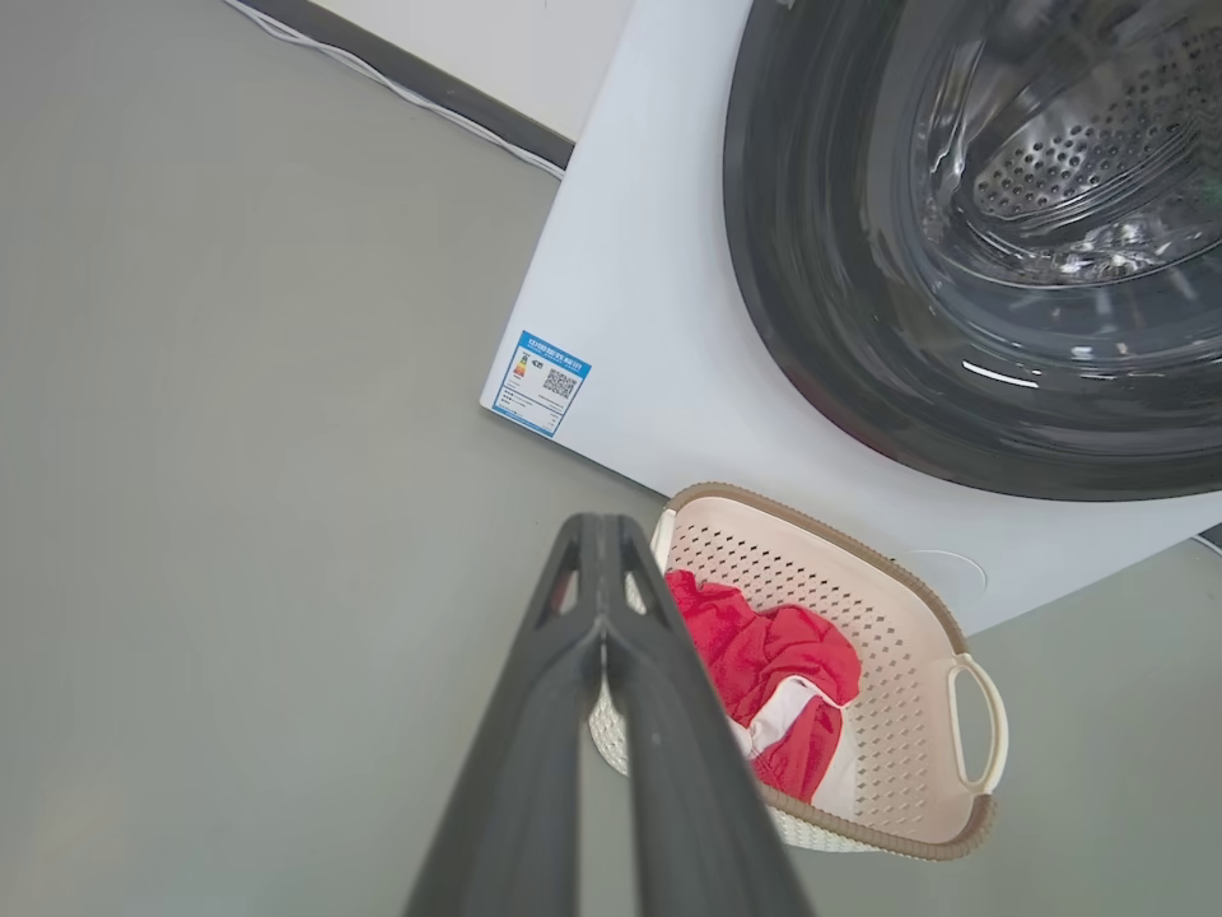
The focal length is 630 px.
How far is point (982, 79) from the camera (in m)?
0.355
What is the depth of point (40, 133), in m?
0.641
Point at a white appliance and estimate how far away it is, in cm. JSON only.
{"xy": [654, 390], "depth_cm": 54.9}
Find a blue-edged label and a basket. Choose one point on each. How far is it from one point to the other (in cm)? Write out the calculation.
Blue-edged label: at (546, 373), depth ~ 56.6 cm
Basket: at (733, 536), depth ~ 54.8 cm
Gap in the image plane ~ 21.9 cm
Depth gap = 56.6 - 54.8 = 1.8 cm
Distance = sqrt(gap in the image plane**2 + depth gap**2) = sqrt(21.9**2 + 1.8**2) = 22.0 cm
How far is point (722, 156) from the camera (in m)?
0.393
